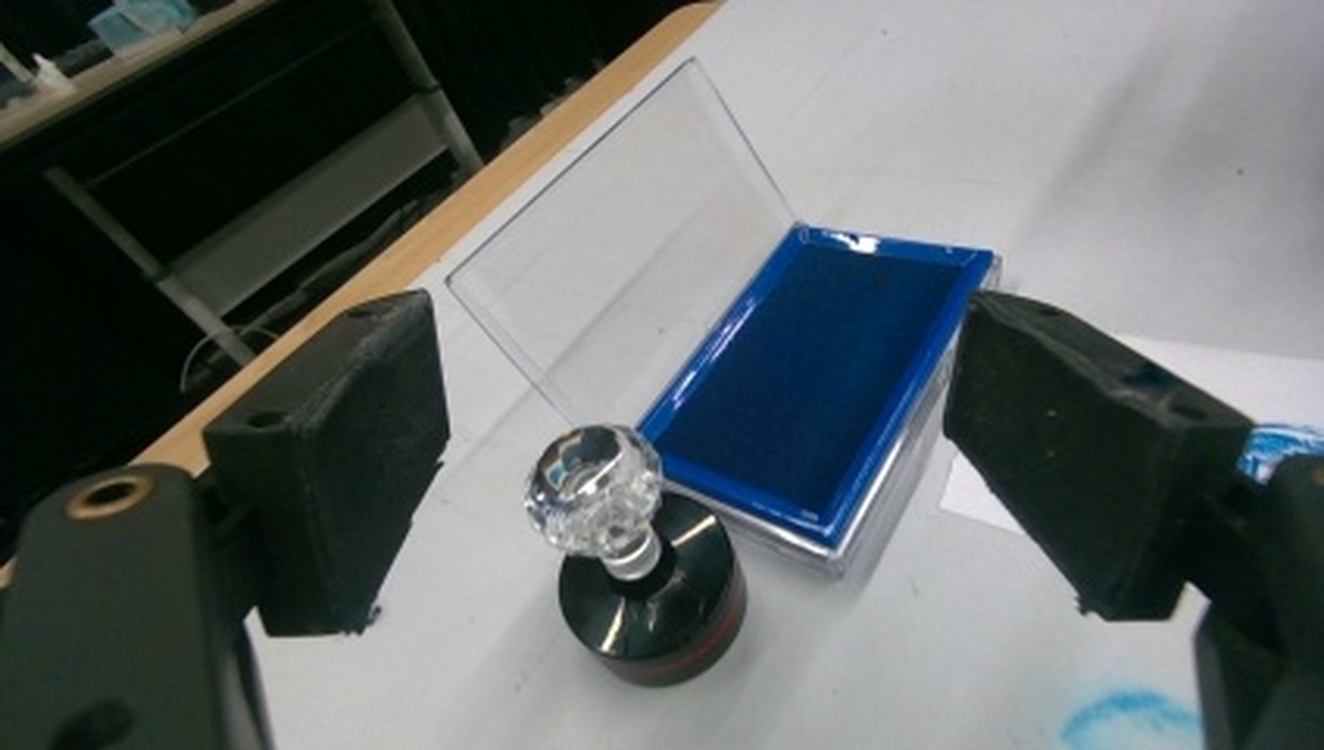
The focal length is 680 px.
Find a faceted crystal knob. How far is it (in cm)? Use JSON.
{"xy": [594, 479], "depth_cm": 15.8}
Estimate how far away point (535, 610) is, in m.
0.223
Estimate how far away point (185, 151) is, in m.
1.372
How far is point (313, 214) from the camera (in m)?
1.593
